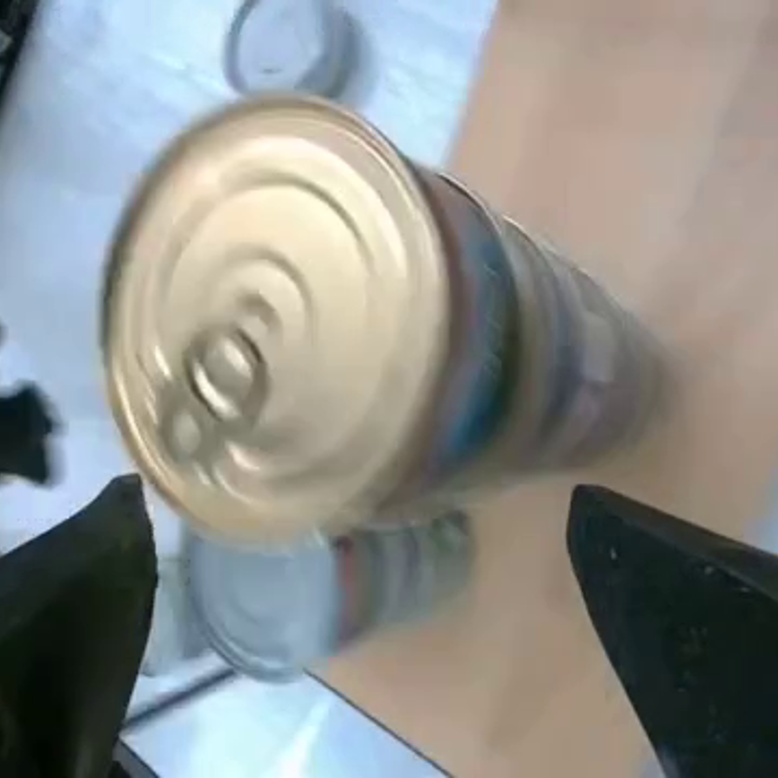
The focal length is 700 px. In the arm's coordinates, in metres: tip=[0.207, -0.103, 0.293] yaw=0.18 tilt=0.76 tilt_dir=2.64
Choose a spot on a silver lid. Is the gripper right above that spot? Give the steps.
Silver lid: at (277, 305)
Going straight down, the gripper lands at: (664, 476)
Offset right in the image ≈ -0.025 m
Offset up in the image ≈ 0.037 m
Image right, in the arm's axes = (cos(yaw), sin(yaw)) = (cos(0.18), sin(0.18)) = (0.984, 0.179)
Image up, in the arm's axes = (-sin(yaw), cos(yaw)) = (-0.179, 0.984)
Move = offset right × image right + offset up × image up = -0.025 × (0.984, 0.179) + 0.037 × (-0.179, 0.984) = (-0.031, 0.032) m
Goal = tip + move = (0.207, -0.103) + (-0.031, 0.032) = (0.176, -0.071) m
Length of the move = √((-0.031)² + 0.032²) = 0.045 m
Lined up (within 0.02 m)? 0.045 ≥ 0.02, so no
